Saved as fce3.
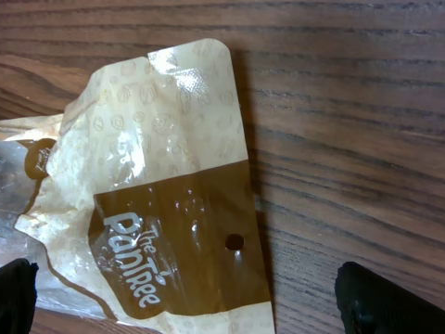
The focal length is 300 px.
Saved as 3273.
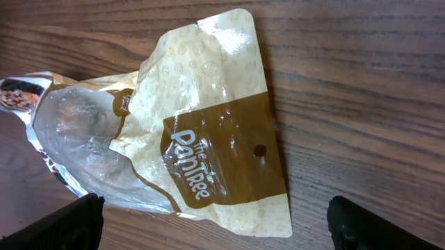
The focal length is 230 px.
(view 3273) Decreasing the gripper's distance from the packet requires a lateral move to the left.
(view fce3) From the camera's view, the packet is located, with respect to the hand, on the left.
